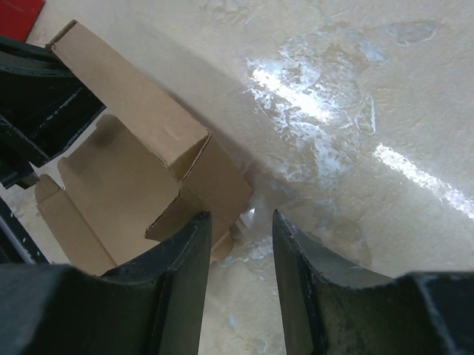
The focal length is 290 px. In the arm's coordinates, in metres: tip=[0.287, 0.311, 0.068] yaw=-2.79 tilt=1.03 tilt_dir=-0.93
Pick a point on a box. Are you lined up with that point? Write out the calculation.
Box: at (150, 169)
Spot straight below the gripper: (274, 214)
Error right in the picture: about -0.099 m
Error up in the picture: about 0.034 m
Picture right, in the arm's axes = (cos(yaw), sin(yaw)) = (cos(-2.79), sin(-2.79)) = (-0.939, -0.344)
Picture up, in the arm's axes = (-sin(yaw), cos(yaw)) = (0.344, -0.939)
Move = error right * picture right + error up * picture up = -0.099 * (-0.939, -0.344) + 0.034 * (0.344, -0.939) = (0.105, 0.002) m
Goal = tip + move = (0.287, 0.311) + (0.105, 0.002) = (0.392, 0.313) m
Length of the move = sqrt(0.105^2 + 0.002^2) = 0.105 m
Lined up (within 0.02 m)? 0.105 >= 0.02, so no
